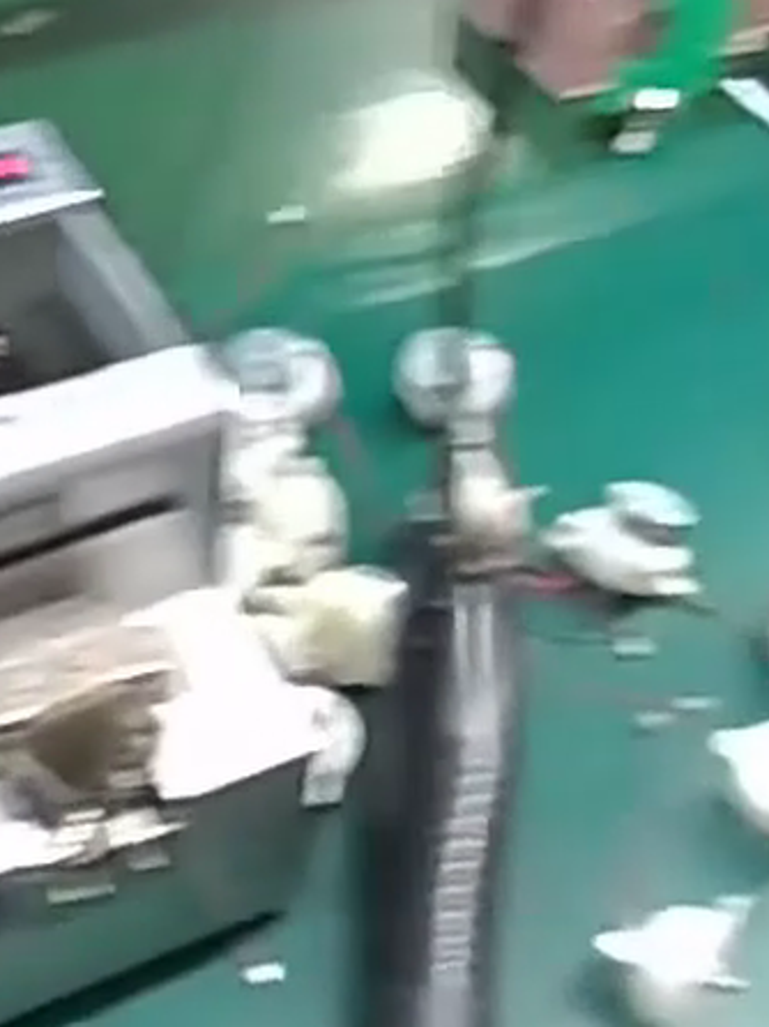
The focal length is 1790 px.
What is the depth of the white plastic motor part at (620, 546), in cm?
56.2
